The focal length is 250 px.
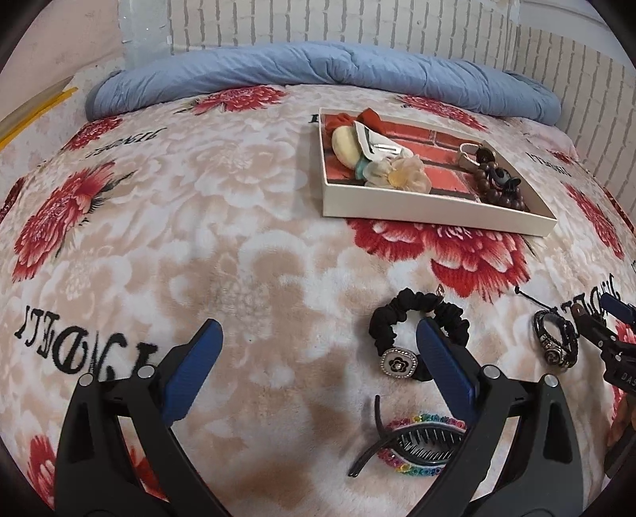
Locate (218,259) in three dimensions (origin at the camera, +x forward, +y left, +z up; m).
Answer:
(0.184, 0.079, -0.005)

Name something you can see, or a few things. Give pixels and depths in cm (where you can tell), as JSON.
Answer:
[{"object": "white tray", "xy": [429, 209], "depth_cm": 21.0}, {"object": "black scrunchie", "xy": [402, 314], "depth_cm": 15.2}, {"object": "floral blanket", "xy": [247, 255], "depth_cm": 19.0}, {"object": "black braided bracelet", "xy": [553, 345]}, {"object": "fabric flower clip", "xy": [402, 175], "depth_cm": 23.4}, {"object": "flower charm", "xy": [398, 363], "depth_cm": 13.0}]

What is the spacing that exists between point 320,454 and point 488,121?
99.3 cm

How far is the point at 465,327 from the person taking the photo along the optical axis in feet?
0.444

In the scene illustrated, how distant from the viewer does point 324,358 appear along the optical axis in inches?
5.61

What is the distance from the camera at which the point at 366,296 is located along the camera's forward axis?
0.173 meters

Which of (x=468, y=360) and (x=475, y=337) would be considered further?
(x=475, y=337)

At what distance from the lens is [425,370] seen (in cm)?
12.6

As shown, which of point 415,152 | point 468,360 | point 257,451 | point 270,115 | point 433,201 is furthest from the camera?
point 270,115

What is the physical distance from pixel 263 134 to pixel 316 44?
1.873 feet

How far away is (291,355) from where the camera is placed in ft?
0.465

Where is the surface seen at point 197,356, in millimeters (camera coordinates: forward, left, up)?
(84, 48, -42)

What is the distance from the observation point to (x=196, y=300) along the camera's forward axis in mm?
160

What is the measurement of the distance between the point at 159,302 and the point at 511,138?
3.000 ft

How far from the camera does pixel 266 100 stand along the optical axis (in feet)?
1.660

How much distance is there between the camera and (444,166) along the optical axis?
1.037 ft

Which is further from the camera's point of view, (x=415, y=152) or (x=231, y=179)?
(x=415, y=152)

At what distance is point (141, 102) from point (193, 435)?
3.104 ft
